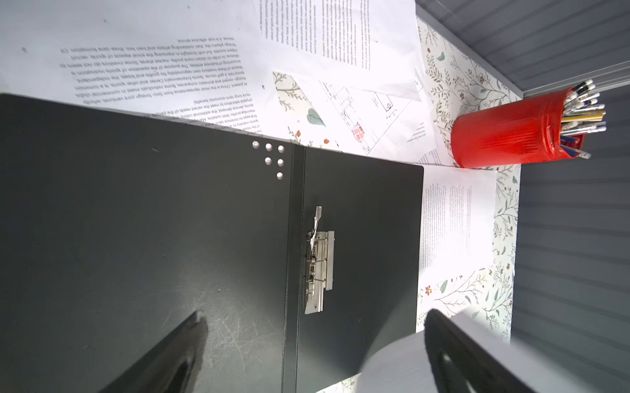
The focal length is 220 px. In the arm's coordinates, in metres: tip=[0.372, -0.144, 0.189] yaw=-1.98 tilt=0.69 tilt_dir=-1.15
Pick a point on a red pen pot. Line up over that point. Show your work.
Red pen pot: pixel (508, 134)
Going straight down, the gripper lands at: (238, 250)
Gap right in the image ≈ 0.410 m
Gap up in the image ≈ 0.152 m
Image right, in the arm's axes = (cos(yaw), sin(yaw)) = (cos(-1.98), sin(-1.98)) = (-0.398, -0.917)
Image up, in the arm's axes = (-sin(yaw), cos(yaw)) = (0.917, -0.398)
Move = gap right × image right + gap up × image up = 0.410 × (-0.398, -0.917) + 0.152 × (0.917, -0.398) = (-0.024, -0.436) m
Target = tip + move = (0.372, -0.144) + (-0.024, -0.436) = (0.348, -0.580) m
Length of the move = √((-0.024)² + (-0.436)²) = 0.437 m
Lined up before the move (within 0.02 m)? 0.437 ≥ 0.02, so no
